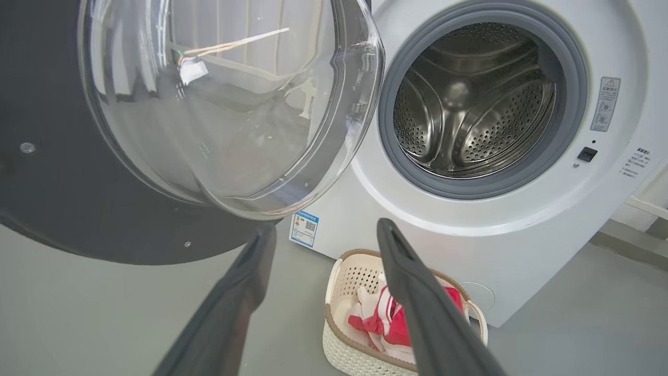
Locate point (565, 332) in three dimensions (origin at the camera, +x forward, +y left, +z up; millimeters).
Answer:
(619, -593, -389)

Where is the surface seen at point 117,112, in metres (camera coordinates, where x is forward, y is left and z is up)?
(0.163, 0.143, 0.045)

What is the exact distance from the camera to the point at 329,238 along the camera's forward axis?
2.088 feet

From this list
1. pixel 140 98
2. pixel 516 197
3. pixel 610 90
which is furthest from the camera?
pixel 516 197

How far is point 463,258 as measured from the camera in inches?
21.01

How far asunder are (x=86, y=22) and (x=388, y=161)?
45.2cm

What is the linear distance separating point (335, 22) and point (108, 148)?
0.813 feet

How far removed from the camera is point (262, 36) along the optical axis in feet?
0.738

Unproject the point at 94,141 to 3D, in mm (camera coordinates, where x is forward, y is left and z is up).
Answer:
(167, 164, 27)

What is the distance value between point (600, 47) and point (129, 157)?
0.568 meters

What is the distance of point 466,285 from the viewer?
1.837 ft

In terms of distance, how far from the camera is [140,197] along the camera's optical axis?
20.7cm

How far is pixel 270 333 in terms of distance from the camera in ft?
1.623

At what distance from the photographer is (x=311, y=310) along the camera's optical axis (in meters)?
0.553

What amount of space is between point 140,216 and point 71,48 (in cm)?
13.3

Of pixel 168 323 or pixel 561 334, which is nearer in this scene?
pixel 168 323

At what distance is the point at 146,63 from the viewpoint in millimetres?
160

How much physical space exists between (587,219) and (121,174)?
64.3cm

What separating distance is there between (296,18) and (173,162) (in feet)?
0.579

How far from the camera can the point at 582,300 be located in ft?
2.390

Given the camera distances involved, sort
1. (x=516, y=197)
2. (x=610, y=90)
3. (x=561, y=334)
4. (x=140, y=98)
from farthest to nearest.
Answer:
(x=561, y=334) → (x=516, y=197) → (x=610, y=90) → (x=140, y=98)

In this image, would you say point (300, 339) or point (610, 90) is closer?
point (610, 90)

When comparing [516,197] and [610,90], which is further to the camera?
[516,197]
